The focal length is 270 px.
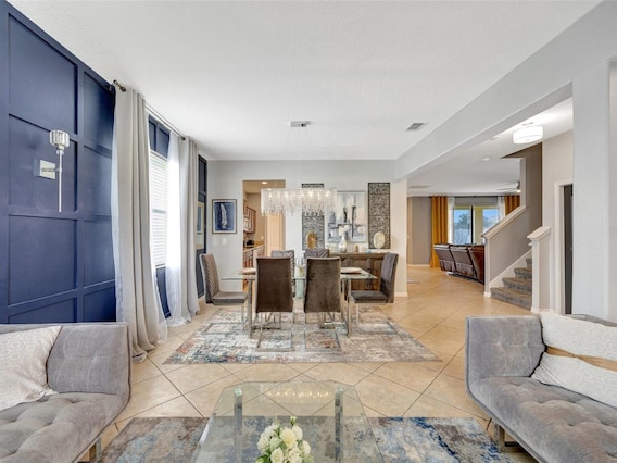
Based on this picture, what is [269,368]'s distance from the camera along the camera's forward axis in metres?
2.61

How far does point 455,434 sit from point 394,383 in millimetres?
640

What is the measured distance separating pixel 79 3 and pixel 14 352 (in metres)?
2.14

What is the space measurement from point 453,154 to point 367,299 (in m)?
2.33

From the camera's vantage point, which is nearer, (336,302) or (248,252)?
(336,302)

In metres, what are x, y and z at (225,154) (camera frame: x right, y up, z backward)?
(-1.61, 1.48, -5.20)

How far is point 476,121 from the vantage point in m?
3.01

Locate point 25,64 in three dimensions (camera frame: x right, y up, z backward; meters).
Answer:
(-2.01, 1.18, -1.88)

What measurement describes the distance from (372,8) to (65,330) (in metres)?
2.77

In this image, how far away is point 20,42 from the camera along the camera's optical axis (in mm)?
1834

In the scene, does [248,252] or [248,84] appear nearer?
[248,84]

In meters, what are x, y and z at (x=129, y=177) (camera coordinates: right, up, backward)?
(-1.82, 0.55, -2.72)

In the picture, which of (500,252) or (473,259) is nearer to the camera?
(500,252)

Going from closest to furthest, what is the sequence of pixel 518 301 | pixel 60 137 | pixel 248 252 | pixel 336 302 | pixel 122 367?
pixel 122 367 < pixel 60 137 < pixel 336 302 < pixel 518 301 < pixel 248 252

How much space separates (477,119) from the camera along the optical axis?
299 centimetres

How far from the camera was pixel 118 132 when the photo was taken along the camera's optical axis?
2681 mm

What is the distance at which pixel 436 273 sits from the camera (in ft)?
29.7

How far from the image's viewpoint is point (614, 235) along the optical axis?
66.8 inches

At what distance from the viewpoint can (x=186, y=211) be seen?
428 cm

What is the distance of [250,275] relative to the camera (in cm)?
353

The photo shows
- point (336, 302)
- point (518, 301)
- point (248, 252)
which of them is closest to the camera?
point (336, 302)

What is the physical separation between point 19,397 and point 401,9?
123 inches

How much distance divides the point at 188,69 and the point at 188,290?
3133mm
